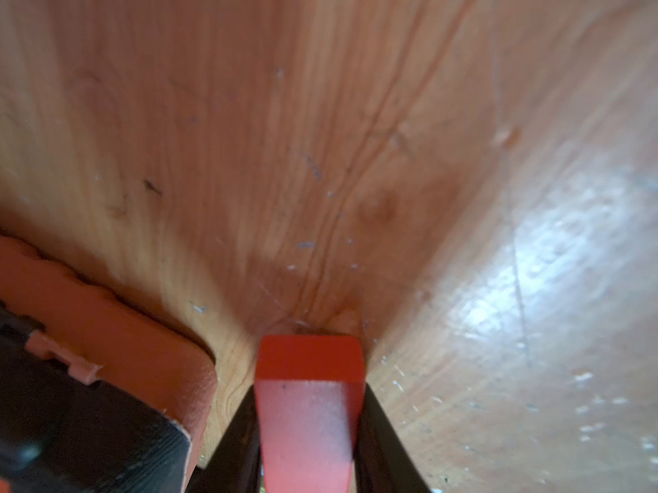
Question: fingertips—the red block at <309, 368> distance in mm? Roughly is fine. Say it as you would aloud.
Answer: twenty-seven millimetres

